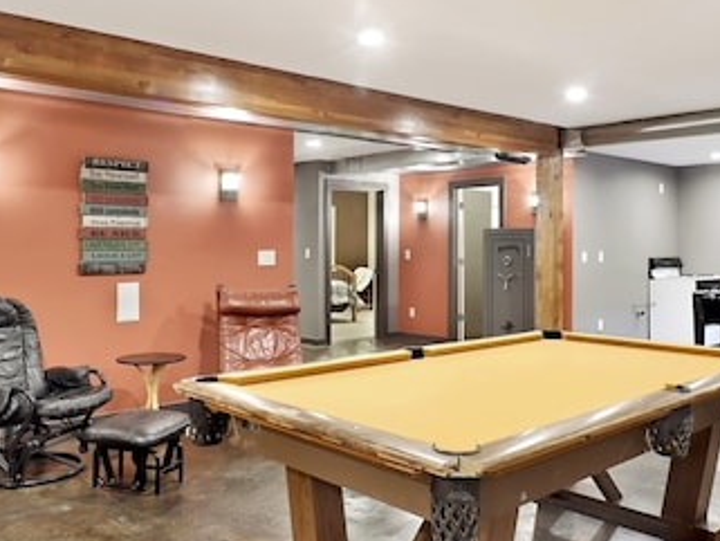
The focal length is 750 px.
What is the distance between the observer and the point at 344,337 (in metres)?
10.4

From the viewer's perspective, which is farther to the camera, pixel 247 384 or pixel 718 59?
pixel 718 59

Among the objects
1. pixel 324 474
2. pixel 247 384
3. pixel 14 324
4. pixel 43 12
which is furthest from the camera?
pixel 14 324

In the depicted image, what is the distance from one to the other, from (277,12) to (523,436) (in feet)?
8.84

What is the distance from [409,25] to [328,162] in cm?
571

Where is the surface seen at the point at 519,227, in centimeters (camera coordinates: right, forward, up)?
(192, 908, 50)

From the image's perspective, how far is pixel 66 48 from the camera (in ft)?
13.2

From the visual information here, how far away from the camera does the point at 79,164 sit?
526 cm

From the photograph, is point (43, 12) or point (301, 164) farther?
point (301, 164)

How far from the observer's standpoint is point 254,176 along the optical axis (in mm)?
6279

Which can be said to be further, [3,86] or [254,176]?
[254,176]

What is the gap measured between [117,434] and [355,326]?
26.1 feet

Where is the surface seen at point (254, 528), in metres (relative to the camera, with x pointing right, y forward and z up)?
(-0.50, 3.45, -1.23)

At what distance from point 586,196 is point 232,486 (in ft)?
19.8

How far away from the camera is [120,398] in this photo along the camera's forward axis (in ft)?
18.1

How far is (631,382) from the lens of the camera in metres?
2.91

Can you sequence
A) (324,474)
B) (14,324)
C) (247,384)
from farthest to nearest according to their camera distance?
(14,324)
(247,384)
(324,474)

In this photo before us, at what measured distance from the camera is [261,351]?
5.60 meters

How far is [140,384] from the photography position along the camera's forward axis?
18.3 ft

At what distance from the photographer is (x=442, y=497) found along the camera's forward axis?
1.81 meters

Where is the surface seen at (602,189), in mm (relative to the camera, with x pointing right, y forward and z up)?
(2854, 8908, 933)

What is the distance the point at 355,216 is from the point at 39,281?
945 centimetres

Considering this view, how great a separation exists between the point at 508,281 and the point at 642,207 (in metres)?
2.11
